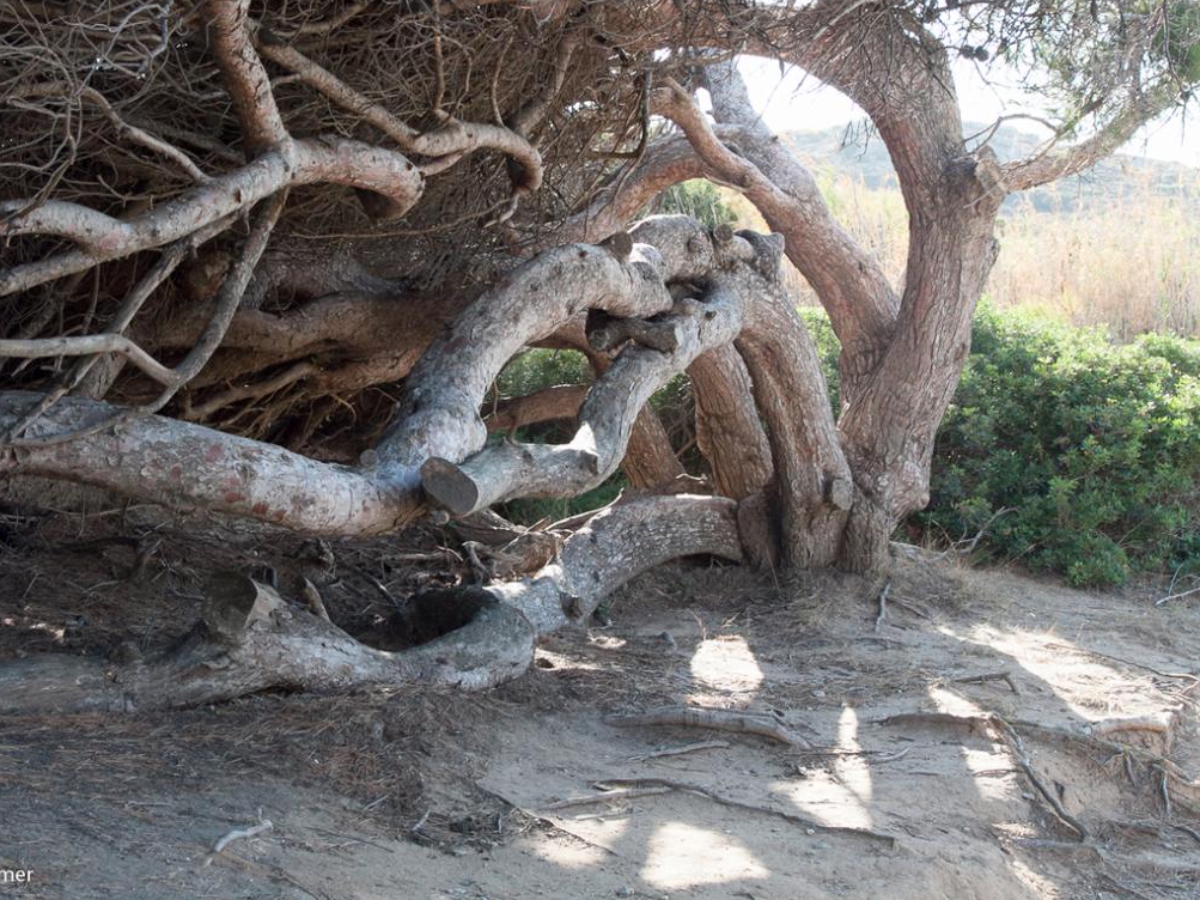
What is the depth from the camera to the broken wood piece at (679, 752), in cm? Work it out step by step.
Edges: (629, 760), (729, 742)
Physical size parallel to the image plane: about 36.4 cm
Apparent size = sqrt((729 - 629)^2 + (760 - 742)^2) = 102 px
Focal length: about 1380 px
Depth = focal length * physical size / apparent size = 1380 * 36.4 / 102 = 492.5 cm
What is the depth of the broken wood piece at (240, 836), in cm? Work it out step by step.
Edges: (210, 850), (272, 822)
Physical size parallel to the image plane: about 17.5 cm
Apparent size = sqrt((272 - 210)^2 + (850 - 822)^2) = 68 px
Depth = focal length * physical size / apparent size = 1380 * 17.5 / 68 = 355.1 cm
